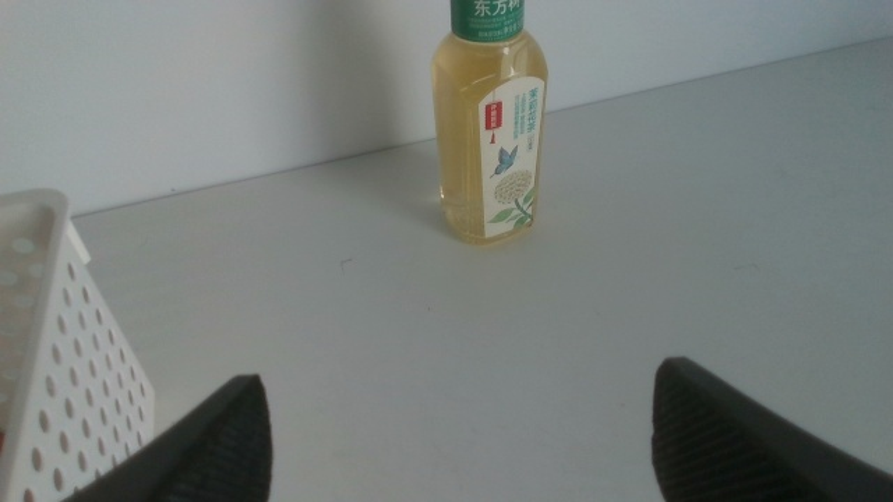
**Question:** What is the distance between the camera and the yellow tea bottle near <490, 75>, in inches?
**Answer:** About 13.7 inches.

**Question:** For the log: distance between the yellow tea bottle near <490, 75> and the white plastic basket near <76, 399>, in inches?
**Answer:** About 10.0 inches.

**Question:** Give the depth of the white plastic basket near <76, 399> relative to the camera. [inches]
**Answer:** About 10.5 inches.

